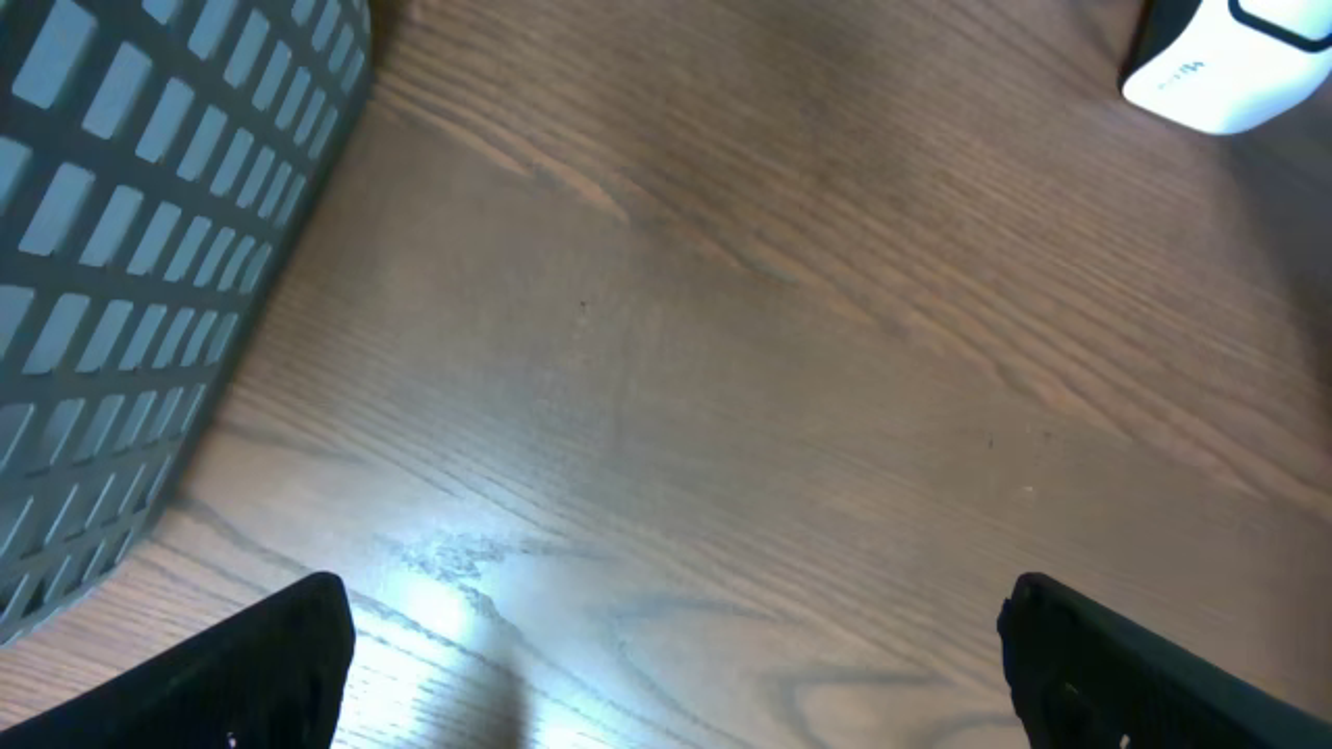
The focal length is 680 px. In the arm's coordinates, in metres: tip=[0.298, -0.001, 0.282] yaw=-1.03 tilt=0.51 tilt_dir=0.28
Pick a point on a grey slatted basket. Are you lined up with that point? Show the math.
Grey slatted basket: at (182, 102)
Spot straight below the gripper: (593, 452)
Offset right in the picture ≈ -0.139 m
Offset up in the picture ≈ 0.124 m
Picture right, in the arm's axes = (cos(yaw), sin(yaw)) = (cos(-1.03), sin(-1.03)) = (0.515, -0.857)
Picture up, in the arm's axes = (-sin(yaw), cos(yaw)) = (0.857, 0.515)
Move = offset right × picture right + offset up × picture up = -0.139 × (0.515, -0.857) + 0.124 × (0.857, 0.515) = (0.035, 0.183) m
Target = tip + move = (0.298, -0.001) + (0.035, 0.183) = (0.333, 0.182) m
Length of the move = √(0.035² + 0.183²) = 0.186 m
Lined up (within 0.02 m)? 0.186 ≥ 0.02, so no
